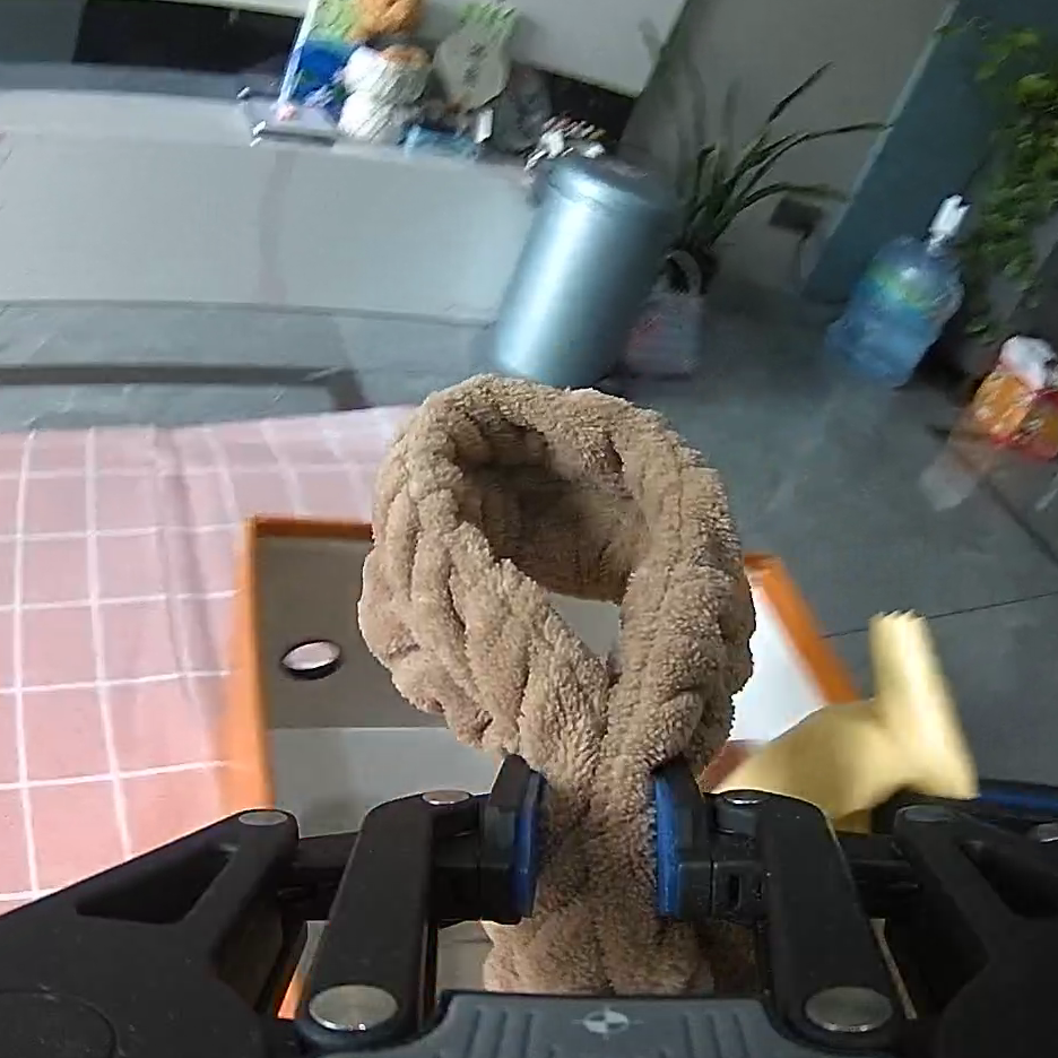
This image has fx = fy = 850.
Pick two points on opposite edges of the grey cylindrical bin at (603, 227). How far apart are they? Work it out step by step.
Real size ≈ 23.2 cm
Edges: (521, 254), (647, 294)
Size in pixels = √((647 - 521)² + (294 - 254)²) = 132 px
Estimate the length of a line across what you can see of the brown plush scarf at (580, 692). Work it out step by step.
Real size ≈ 6.6 cm
Edges: (391, 671), (730, 710)
Size in pixels = √((730 - 391)² + (710 - 671)²) = 341 px
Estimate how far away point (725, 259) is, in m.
2.095
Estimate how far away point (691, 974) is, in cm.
12.1
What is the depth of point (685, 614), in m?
0.150
